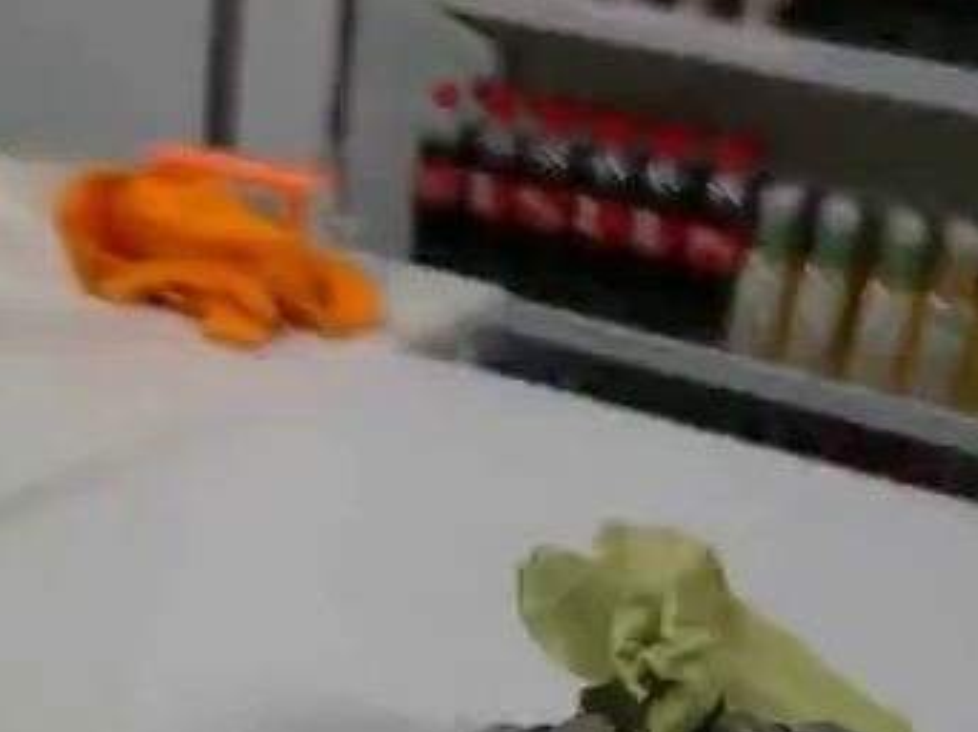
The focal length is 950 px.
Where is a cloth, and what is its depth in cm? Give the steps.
Pixel: (170, 244)
Edge pixels: (61, 199), (379, 319)
Apparent size = sqrt((379 - 61)**2 + (319 - 199)**2) = 340 px
Physical size ~ 24.3 cm
Depth = focal length * physical size / apparent size = 950 * 24.3 / 340 = 67.9 cm
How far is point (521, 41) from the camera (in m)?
1.389
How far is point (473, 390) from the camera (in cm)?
62.6
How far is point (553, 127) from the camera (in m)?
1.139
